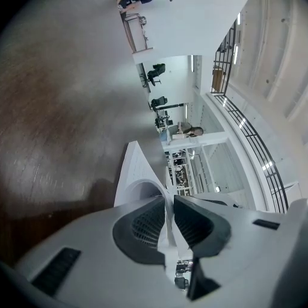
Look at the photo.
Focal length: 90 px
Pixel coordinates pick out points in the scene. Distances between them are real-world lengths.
- how far away is the point at column 83, row 148 from the point at column 181, row 93
- About 549cm
- Let me check the distance from the point at column 207, row 167 to the point at column 200, row 142.
- About 68cm
- Say the depth of the point at column 181, row 93.
- About 420cm
- Check which of the point at column 99, row 208 and the point at column 207, row 167 is farther from the camera.
- The point at column 207, row 167
- Find the depth of the point at column 200, row 142.
- About 214cm
- If I drew a straight line from the point at column 204, row 82 to the point at column 213, row 153, how long would it be?
- About 318cm
- Distance of the point at column 204, row 82 from camera < 130cm?
- No
- Range to the point at column 213, row 153?
- About 358cm
